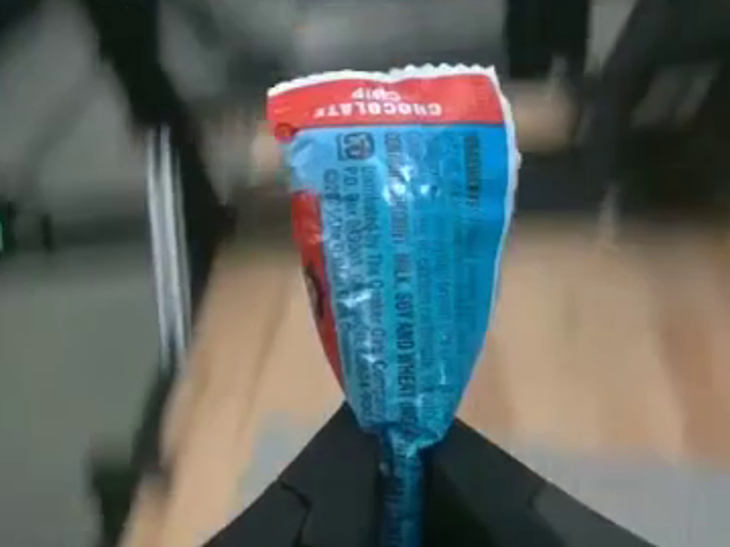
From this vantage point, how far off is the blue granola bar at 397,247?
8.3 centimeters

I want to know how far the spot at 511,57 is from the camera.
64.3 centimeters

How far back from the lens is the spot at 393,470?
8.5 centimeters

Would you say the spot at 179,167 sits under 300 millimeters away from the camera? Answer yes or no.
no

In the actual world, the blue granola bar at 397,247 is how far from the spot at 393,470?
2.9 centimeters

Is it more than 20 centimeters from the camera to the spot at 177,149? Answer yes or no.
yes

